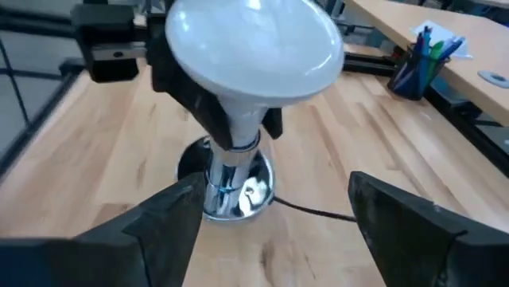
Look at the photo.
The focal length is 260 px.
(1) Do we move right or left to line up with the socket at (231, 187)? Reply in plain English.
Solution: The socket at (231, 187) lies to the gripper's left.
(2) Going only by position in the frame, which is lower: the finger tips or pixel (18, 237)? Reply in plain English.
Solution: Pixel (18, 237) is lower in the frame.
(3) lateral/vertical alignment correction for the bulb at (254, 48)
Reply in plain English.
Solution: To point right at the bulb at (254, 48), I need to shift 0.4 inches left and 2.2 inches up.
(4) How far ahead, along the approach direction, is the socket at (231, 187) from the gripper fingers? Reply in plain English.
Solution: Ignoring sideways offset, the socket at (231, 187) is ahead of the fingertips along the approach axis by 4.8 inches.
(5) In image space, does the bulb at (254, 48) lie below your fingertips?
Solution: No.
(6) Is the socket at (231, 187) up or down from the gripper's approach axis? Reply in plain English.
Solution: In the gripper's frame, the vertical direction toward the socket at (231, 187) is down.
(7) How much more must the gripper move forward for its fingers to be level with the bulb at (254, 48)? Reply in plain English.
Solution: The approach depth from the fingertips to the bulb at (254, 48) is about 2.1 inches.
